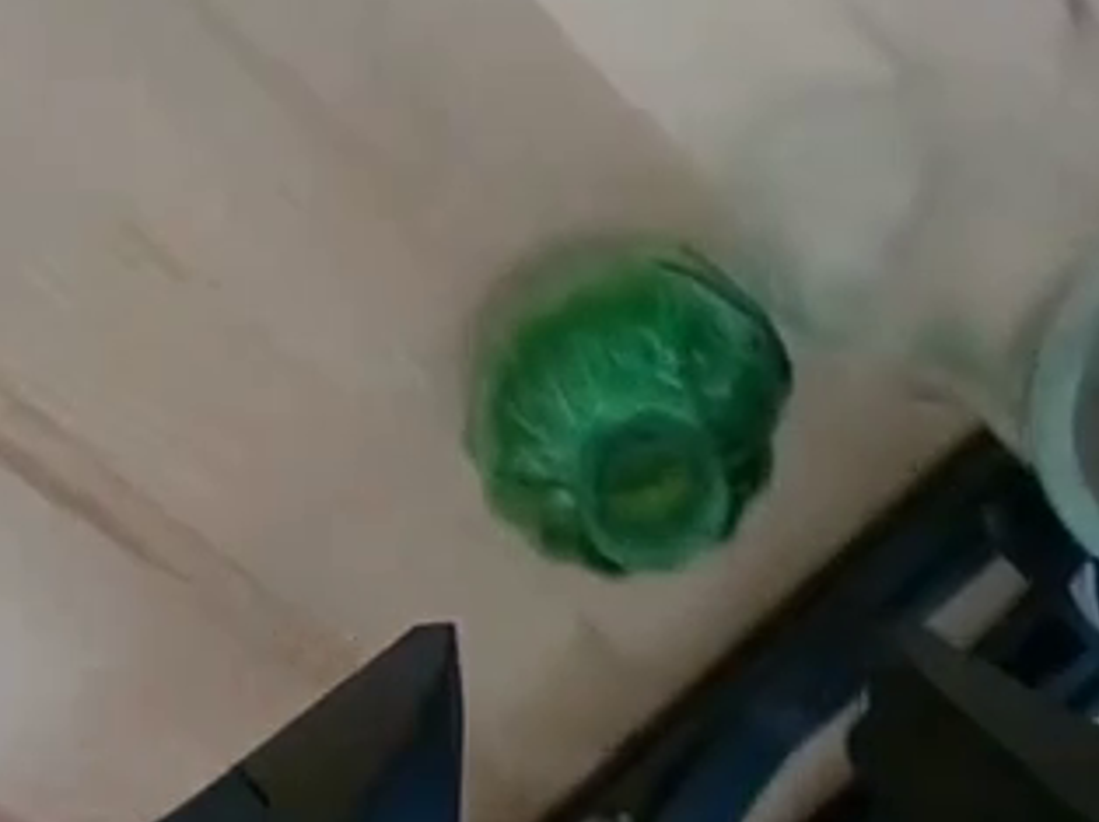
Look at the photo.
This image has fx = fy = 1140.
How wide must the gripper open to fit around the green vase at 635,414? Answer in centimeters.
5.4
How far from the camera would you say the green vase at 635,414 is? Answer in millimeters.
199
